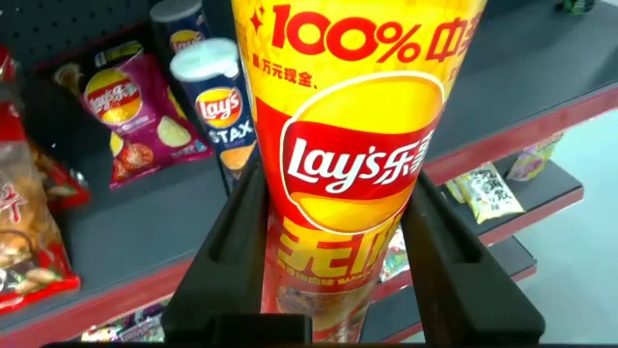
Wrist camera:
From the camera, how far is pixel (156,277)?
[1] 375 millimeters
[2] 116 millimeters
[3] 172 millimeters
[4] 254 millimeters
[1] 375 millimeters
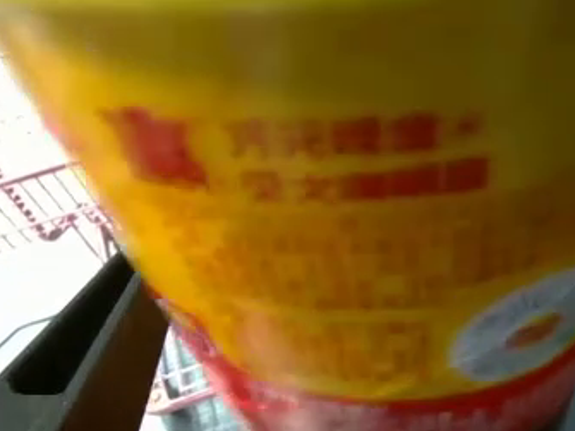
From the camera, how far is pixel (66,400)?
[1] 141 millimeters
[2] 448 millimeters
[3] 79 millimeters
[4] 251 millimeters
[3] 79 millimeters
